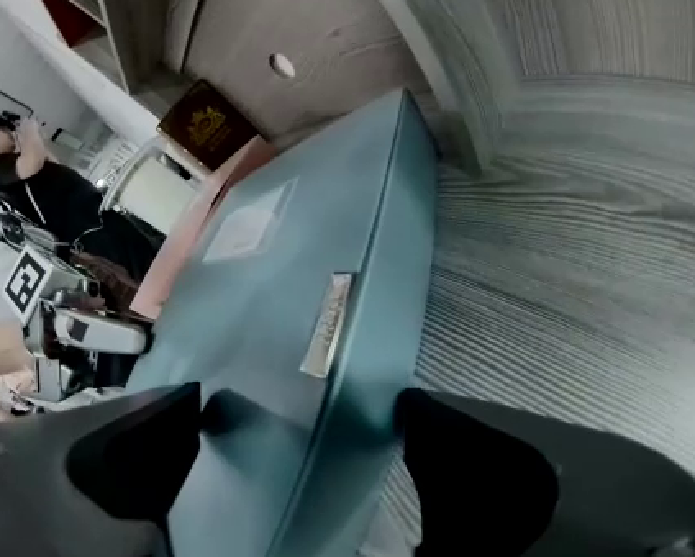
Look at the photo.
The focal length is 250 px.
(1) Looking at this photo, what's the depth of the point at (433, 330)?
(A) 6.0 cm
(B) 12.2 cm
Solution: (B)
(2) Compare the depth of the point at (156, 144) and the point at (402, 176); which is closer to the camera?
(A) the point at (402, 176)
(B) the point at (156, 144)
Solution: (A)
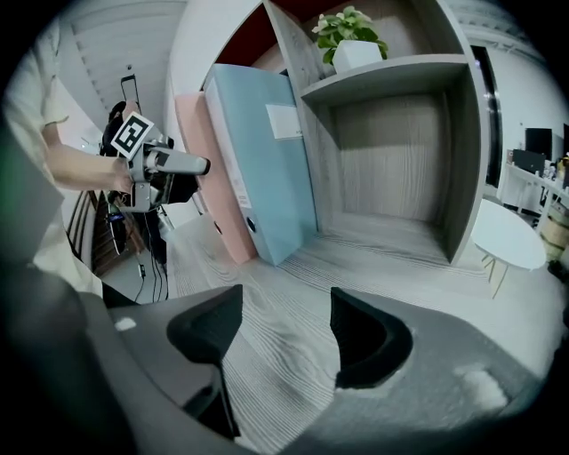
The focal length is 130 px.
(3) Looking at this photo, what's the depth of the point at (274, 275)?
(A) 21.8 cm
(B) 15.0 cm
(C) 31.5 cm
Solution: (A)
(4) Compare the depth of the point at (396, 193) and the point at (399, 285); which is closer to the camera?
(A) the point at (399, 285)
(B) the point at (396, 193)
Solution: (A)
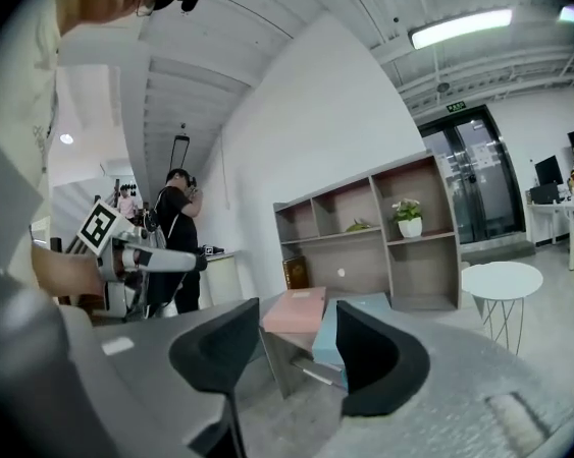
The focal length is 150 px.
(5) Looking at this photo, what's the depth of the point at (238, 136)?
(A) 297.8 cm
(B) 158.8 cm
Solution: (B)
(6) Compare the depth of the point at (265, 367) and the point at (160, 176); which is closer to the camera?
(A) the point at (265, 367)
(B) the point at (160, 176)
Solution: (A)
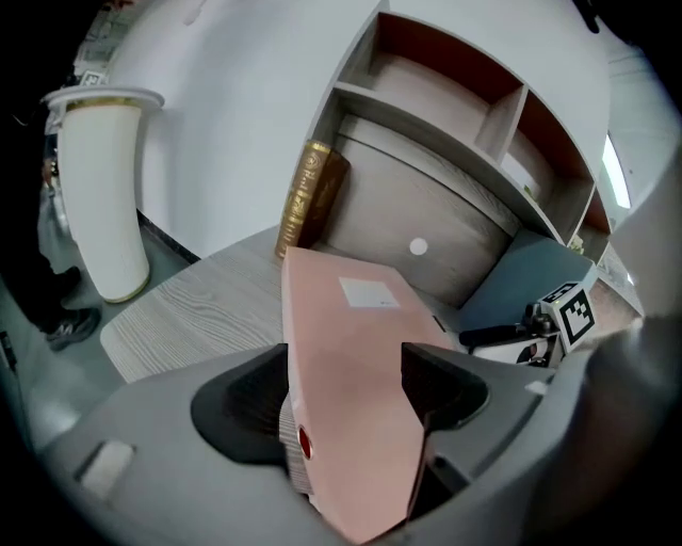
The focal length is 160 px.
(7) Looking at this photo, what's the depth of the point at (384, 373)?
(A) 13.3 cm
(B) 7.1 cm
Solution: (A)
(8) Compare the depth of the point at (482, 236) and the point at (269, 263); which is closer to the camera?
(A) the point at (482, 236)
(B) the point at (269, 263)
Solution: (B)
